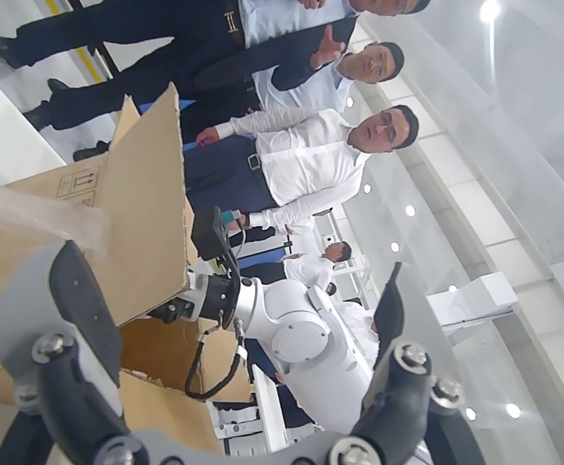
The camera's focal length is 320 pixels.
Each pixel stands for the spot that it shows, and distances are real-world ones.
| d(point (315,143), point (324,397)) | 1.14 m. |
| depth at point (5,185) | 0.34 m. |
| viewer distance to point (324,397) | 0.42 m. |
| depth to point (385,127) | 1.36 m. |
| Euclidean distance point (311,60) to point (258,137) | 0.35 m. |
| point (311,60) observed depth | 1.27 m. |
